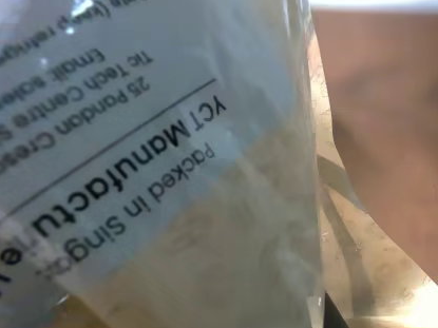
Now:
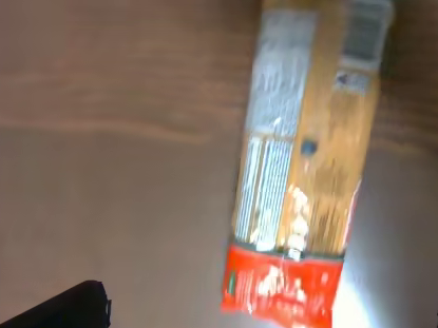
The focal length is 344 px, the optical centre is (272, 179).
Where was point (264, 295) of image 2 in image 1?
out of view
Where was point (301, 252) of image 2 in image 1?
out of view
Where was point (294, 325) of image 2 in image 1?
out of view
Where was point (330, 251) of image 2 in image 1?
out of view
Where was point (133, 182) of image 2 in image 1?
out of view
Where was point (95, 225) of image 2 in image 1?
out of view
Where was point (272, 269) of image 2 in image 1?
out of view
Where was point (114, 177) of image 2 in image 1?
out of view
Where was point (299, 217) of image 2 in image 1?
out of view
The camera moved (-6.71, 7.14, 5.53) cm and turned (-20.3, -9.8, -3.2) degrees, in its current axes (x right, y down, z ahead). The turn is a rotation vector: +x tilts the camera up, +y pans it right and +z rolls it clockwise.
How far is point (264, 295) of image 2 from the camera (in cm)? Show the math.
Match in image 1: out of view, so can't triangulate
Depth by eye ≈ 25.4 cm
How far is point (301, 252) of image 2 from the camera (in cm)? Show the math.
Match in image 1: out of view, so can't triangulate
Depth by eye ≈ 24.8 cm
